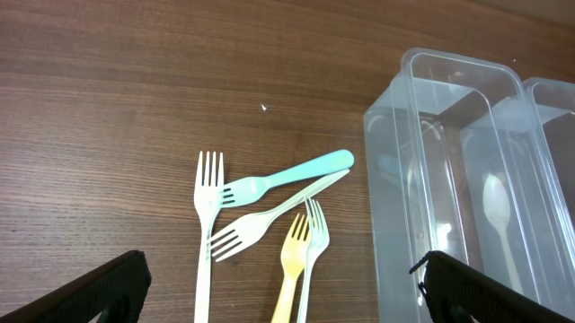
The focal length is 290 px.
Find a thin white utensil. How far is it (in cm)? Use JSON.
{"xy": [240, 234], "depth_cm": 26.9}
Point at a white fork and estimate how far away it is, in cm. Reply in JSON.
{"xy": [207, 196], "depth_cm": 27.3}
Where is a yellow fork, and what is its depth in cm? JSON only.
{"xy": [294, 250], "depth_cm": 27.5}
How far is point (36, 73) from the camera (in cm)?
27.8
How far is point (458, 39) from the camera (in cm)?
43.3
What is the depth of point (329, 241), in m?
0.289
